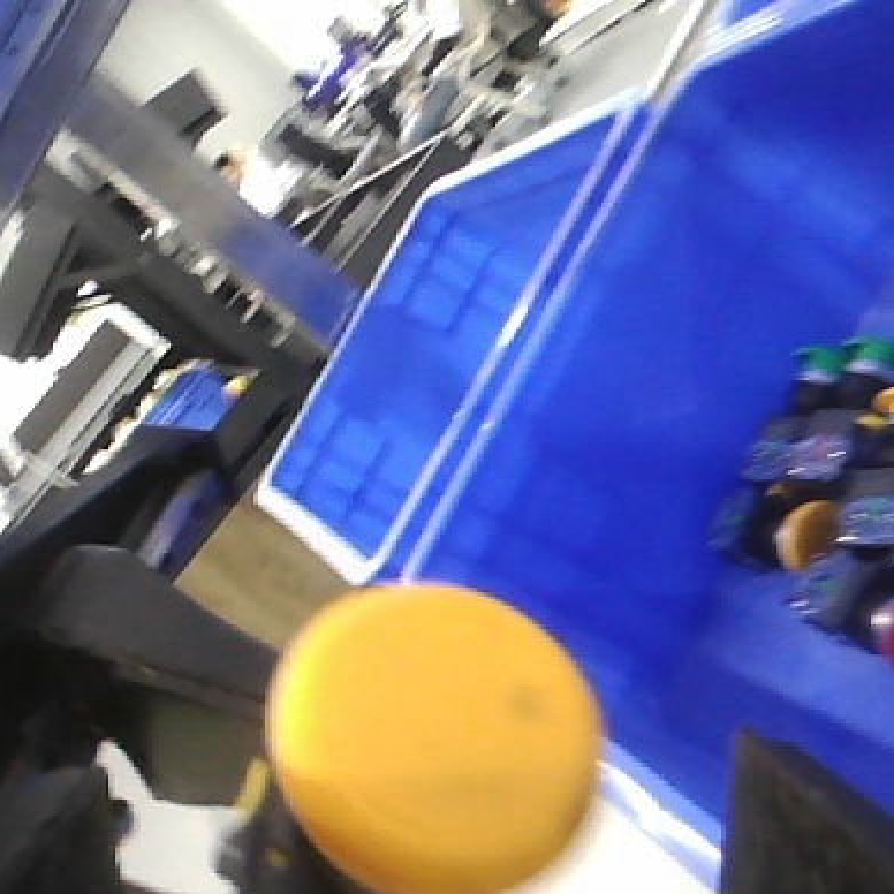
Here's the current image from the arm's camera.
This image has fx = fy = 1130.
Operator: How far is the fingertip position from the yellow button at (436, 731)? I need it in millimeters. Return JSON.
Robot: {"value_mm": 12}
